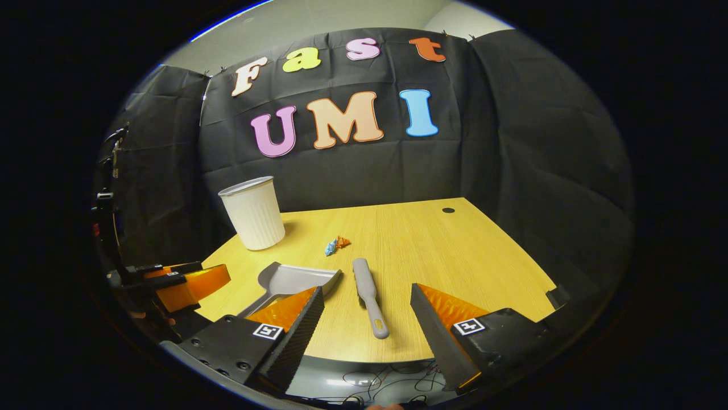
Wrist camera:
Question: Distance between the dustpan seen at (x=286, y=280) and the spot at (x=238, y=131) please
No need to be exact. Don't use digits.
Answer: seven hundred seventy-one millimetres

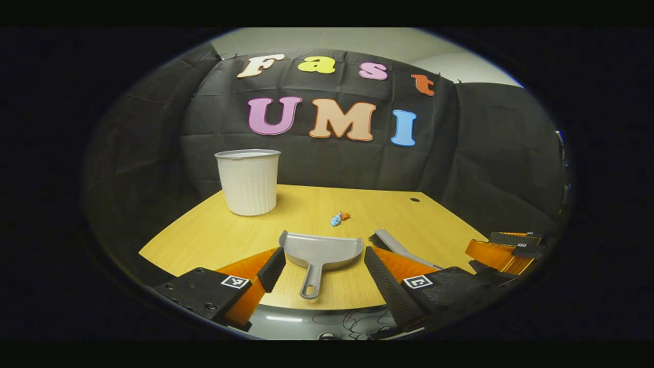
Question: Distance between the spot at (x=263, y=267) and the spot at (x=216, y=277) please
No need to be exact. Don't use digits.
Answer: thirty-six millimetres

